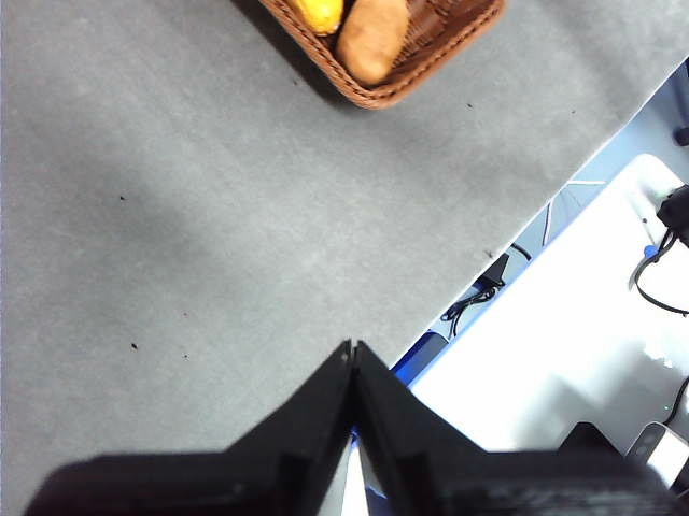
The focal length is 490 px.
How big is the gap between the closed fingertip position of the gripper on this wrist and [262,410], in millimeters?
273

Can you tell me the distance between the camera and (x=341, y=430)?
107mm

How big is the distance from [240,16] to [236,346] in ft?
1.034

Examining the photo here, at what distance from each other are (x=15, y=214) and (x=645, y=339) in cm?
56.0

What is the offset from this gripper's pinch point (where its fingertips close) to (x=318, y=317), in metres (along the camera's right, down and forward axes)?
(-0.029, 0.023, 0.278)

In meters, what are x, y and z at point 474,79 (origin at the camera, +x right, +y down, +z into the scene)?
(0.128, -0.190, 0.517)

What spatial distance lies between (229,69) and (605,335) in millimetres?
431

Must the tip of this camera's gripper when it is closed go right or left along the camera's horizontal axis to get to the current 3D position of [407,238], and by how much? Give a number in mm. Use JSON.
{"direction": "right", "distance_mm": 51}

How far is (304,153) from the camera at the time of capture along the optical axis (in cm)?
45.0

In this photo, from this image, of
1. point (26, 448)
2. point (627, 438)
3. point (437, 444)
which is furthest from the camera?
point (627, 438)

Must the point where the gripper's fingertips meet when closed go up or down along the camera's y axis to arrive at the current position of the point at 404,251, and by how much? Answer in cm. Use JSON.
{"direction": "up", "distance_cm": 3.4}

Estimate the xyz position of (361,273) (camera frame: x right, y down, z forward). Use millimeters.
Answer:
(8, 13, 431)

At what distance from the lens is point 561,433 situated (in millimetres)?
428

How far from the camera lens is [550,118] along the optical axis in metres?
0.526

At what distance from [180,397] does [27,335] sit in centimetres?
11.8

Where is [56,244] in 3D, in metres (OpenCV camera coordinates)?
(-0.229, -0.011, 0.380)

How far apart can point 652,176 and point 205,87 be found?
47.2 cm

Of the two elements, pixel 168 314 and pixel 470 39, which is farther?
pixel 470 39

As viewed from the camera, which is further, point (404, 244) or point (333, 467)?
point (404, 244)

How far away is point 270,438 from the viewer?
8.2cm

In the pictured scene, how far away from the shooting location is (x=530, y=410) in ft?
1.405

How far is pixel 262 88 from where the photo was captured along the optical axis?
0.457 m

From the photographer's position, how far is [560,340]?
17.82 inches

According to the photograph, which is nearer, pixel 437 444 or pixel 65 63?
pixel 437 444

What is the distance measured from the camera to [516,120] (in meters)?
0.515

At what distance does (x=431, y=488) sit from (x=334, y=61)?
411 mm

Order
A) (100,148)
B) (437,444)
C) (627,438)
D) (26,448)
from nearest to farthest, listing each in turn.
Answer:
(437,444) → (26,448) → (100,148) → (627,438)
